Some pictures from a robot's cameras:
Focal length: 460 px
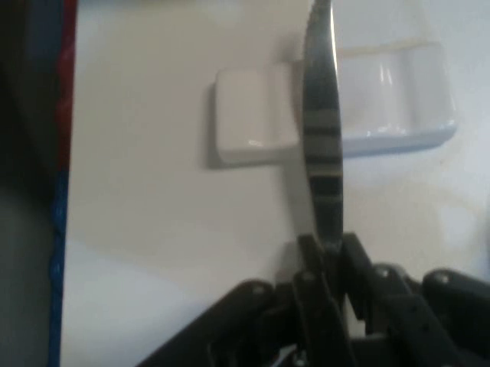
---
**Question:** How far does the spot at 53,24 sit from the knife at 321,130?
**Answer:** About 40.9 cm.

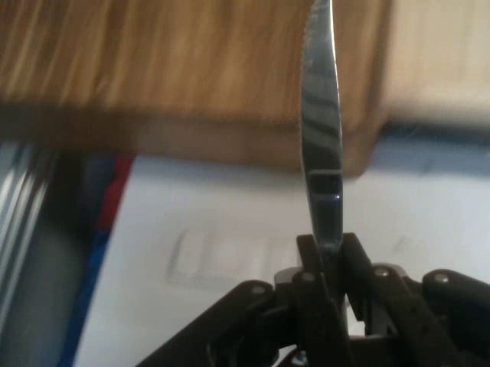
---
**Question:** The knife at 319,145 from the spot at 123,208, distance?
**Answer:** About 34.5 cm.

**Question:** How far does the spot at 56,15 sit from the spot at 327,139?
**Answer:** About 33.4 cm.

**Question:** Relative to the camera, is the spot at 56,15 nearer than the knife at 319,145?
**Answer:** No.

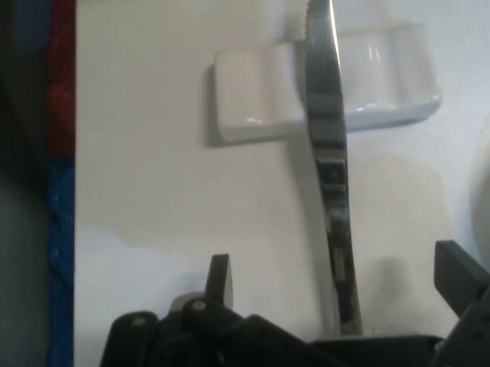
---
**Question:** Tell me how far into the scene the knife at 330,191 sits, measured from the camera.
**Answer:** About 21.7 cm.

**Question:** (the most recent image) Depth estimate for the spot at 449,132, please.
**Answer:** About 22.5 cm.

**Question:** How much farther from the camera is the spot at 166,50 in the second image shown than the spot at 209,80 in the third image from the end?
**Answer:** 14.5 cm.

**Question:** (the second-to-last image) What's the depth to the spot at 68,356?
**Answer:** About 65.8 cm.

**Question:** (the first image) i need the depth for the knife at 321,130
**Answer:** About 18.2 cm.

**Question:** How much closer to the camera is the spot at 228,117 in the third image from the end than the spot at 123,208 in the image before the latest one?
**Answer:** 26.2 cm.

